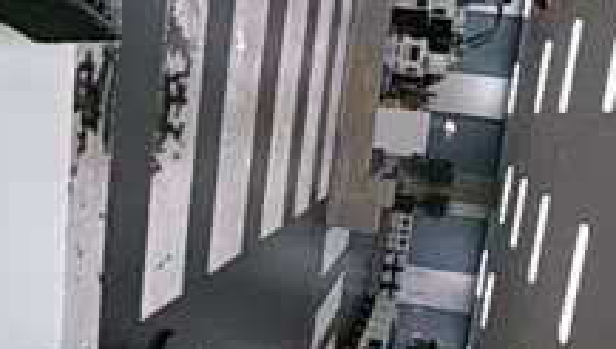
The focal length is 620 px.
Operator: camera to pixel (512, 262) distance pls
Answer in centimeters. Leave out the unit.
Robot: 1013.0
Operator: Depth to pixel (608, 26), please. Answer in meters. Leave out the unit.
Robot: 6.472
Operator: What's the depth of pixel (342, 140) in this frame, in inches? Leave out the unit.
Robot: 266.2
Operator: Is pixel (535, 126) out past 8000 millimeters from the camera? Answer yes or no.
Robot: yes
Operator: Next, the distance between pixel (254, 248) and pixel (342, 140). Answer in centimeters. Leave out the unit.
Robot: 289.9
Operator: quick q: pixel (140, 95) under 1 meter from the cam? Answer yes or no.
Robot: no
